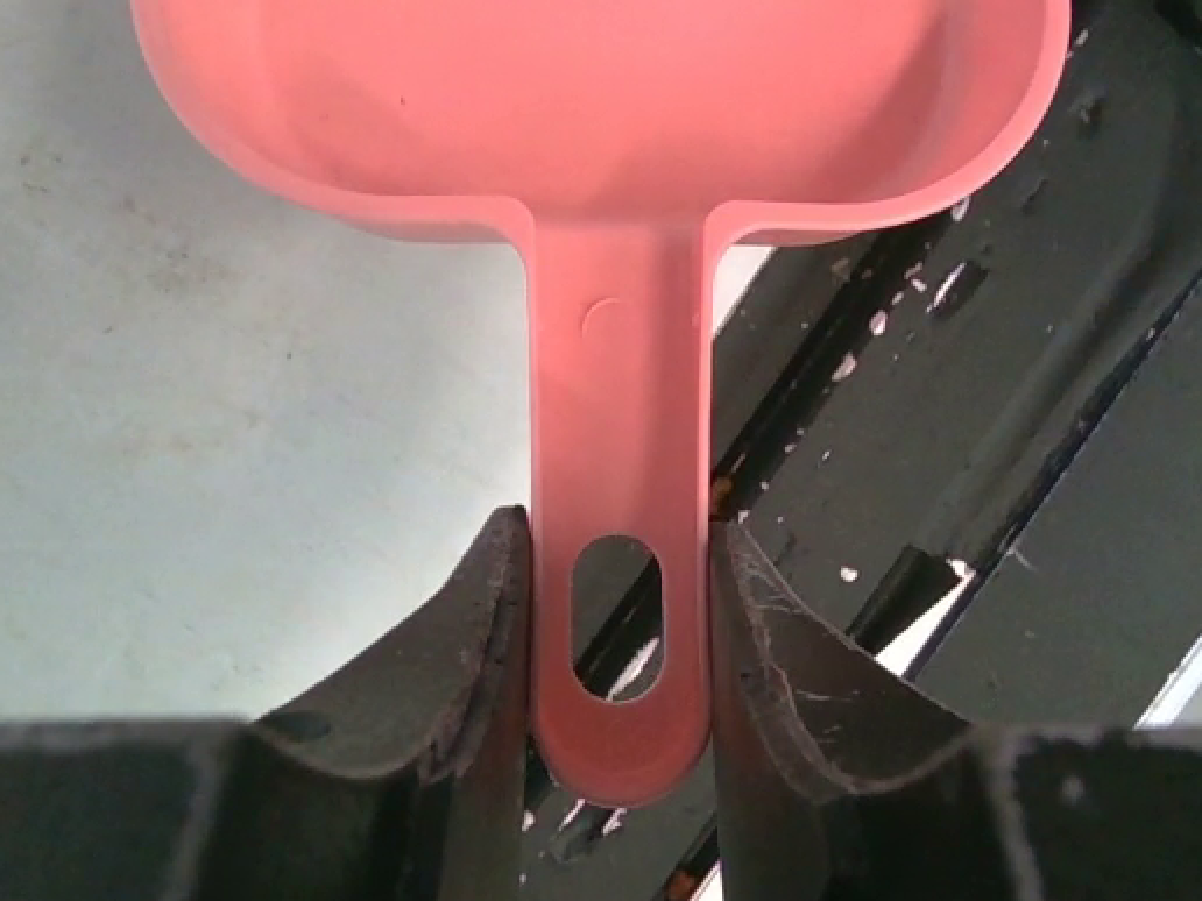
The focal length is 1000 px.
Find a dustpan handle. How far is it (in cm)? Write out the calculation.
Location: (618, 278)
Endpoints: (621, 226), (621, 804)
Apparent size = 804 - 226 = 578 px
Physical size ≈ 7.8 cm
Distance = focal length * physical size / apparent size = 1000 * 7.8 / 578 = 13.5 cm
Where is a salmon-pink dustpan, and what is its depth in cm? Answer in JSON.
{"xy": [625, 64], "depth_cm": 16.8}
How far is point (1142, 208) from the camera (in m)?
0.24
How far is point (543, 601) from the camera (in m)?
0.13
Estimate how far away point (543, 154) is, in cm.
16.8
